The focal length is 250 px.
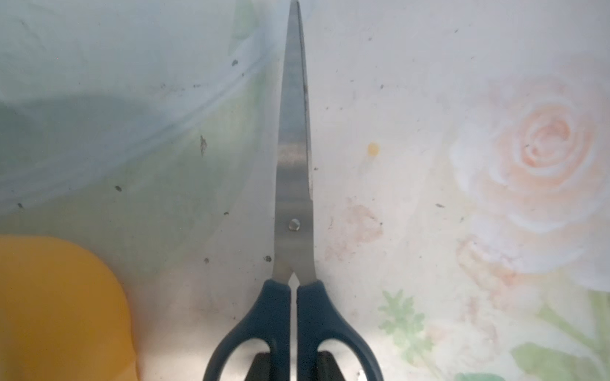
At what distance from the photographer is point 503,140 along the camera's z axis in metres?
0.126

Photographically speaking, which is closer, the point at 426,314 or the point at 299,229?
the point at 299,229

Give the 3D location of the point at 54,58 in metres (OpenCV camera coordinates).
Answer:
(-0.122, -0.060, 0.120)

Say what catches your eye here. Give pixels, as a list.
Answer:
- yellow storage box [35,323]

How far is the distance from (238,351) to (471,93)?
0.162 meters

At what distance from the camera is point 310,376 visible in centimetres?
7.2

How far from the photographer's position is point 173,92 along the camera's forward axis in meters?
0.121

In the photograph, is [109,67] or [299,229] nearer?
[299,229]

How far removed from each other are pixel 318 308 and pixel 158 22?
14.4cm

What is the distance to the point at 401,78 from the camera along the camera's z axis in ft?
0.415

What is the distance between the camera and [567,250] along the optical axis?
12.4 centimetres

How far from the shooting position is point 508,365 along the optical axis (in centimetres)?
11.9

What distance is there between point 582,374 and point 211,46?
236 mm

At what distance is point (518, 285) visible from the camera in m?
0.122

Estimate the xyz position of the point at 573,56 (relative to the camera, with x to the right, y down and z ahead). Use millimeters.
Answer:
(128, -59, 131)

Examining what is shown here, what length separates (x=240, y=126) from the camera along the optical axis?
12.1 cm

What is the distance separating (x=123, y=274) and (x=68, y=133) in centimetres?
7.0
